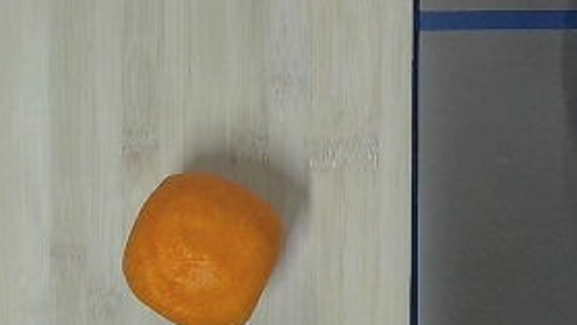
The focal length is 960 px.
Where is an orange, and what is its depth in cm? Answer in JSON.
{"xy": [205, 237], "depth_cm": 43.5}
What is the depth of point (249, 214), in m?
0.451
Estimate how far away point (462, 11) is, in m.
0.499
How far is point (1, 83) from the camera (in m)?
0.503
